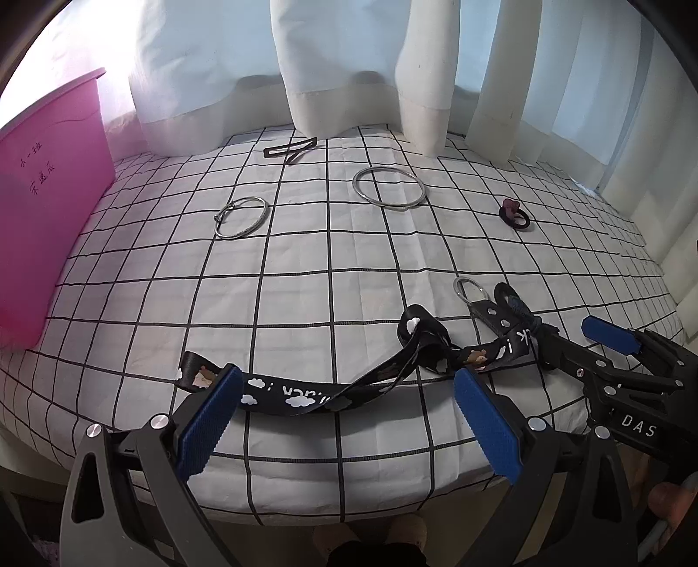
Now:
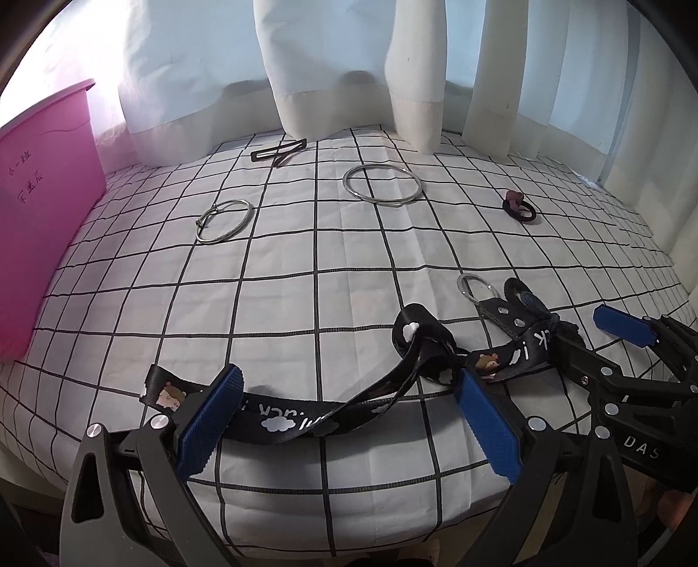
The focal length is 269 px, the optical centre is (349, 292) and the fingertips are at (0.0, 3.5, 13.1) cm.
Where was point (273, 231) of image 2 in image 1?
[289, 230]
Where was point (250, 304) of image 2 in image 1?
[271, 298]
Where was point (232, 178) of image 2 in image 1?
[246, 174]
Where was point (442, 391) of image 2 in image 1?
[438, 378]
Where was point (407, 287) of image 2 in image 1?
[410, 287]
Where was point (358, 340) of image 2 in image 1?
[367, 332]
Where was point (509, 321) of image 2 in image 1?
[497, 321]
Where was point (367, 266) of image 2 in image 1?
[375, 267]
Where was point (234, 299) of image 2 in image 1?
[256, 293]
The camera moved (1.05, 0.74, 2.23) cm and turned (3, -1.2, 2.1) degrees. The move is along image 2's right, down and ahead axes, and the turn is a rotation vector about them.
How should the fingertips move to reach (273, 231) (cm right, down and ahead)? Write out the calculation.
In image 1: (289, 230)
Lens distortion: small
With the camera's turn undone = (289, 230) rotated by (-3, 1.2, -2.1) degrees = (294, 247)
Shift in x = 294 − 273 = 21 px
Pixels from centre = 294 − 349 = -55 px
Depth = (focal length × move right − pixels from centre × move ahead) ÷ shift = (269 × 1.05 − (-55) × 2.23) ÷ 21 = (282.45 − (-122.65)) ÷ 21 = 405.1 ÷ 21 = 19.3 cm
Right of the camera ≈ -5.7 cm
Down from the camera ≈ -4.5 cm
From the fingertips = (right, down, depth) − fingertips = (-5.7, -4.5, 19.3) − (0.0, 3.5, 13.1) = (-5.7, -8.0, 6.2) cm
Would the fingertips close on that exact spot? no
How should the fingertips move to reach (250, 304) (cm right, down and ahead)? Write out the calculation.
In image 1: (271, 298)
Lens distortion: too large to triangulate
Depth ≈ 14.7 cm
Right of the camera ≈ -5.7 cm
Down from the camera ≈ 0.7 cm
From the fingertips = (right, down, depth) − fingertips = (-5.7, 0.7, 14.7) − (0.0, 3.5, 13.1) = (-5.7, -2.8, 1.6) cm
Would the fingertips close on that exact spot? no
